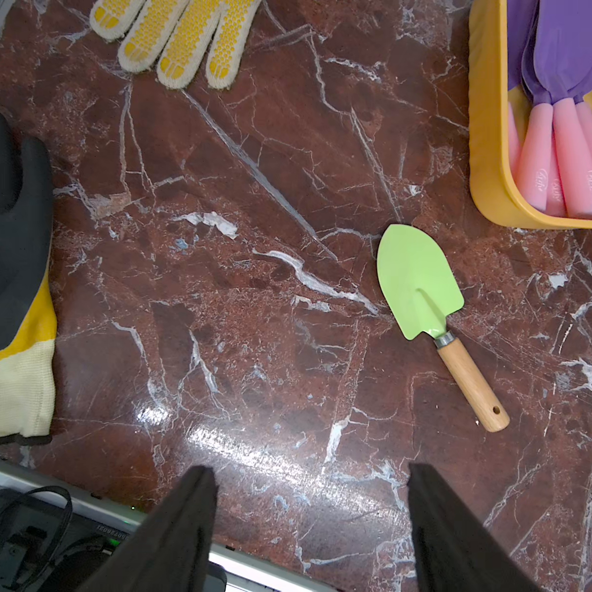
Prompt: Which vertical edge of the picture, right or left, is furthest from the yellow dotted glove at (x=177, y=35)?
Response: right

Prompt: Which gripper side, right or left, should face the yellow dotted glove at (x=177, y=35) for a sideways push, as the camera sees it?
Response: left

